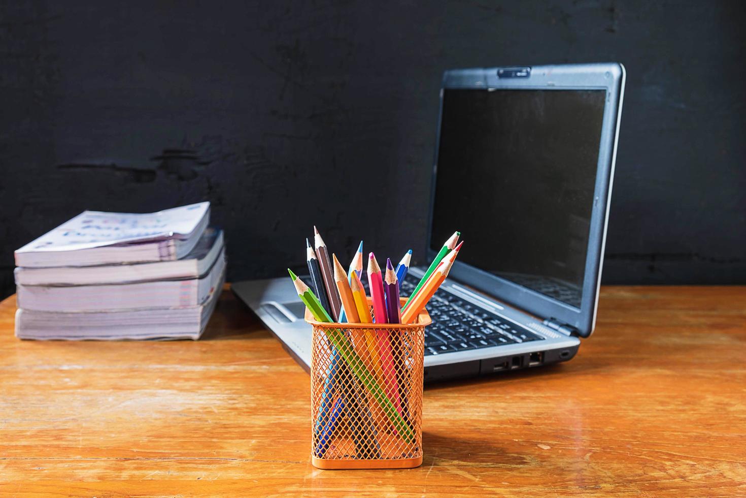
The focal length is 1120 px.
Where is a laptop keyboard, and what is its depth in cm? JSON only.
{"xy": [463, 324], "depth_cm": 101.7}
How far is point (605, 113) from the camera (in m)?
0.956
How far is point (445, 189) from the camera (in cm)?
123.5
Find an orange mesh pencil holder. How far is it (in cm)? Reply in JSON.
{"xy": [367, 394], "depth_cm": 79.8}
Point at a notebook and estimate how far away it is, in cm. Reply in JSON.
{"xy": [122, 293], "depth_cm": 106.2}
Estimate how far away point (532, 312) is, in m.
1.059
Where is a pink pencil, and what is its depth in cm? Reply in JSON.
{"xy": [382, 334], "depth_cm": 79.0}
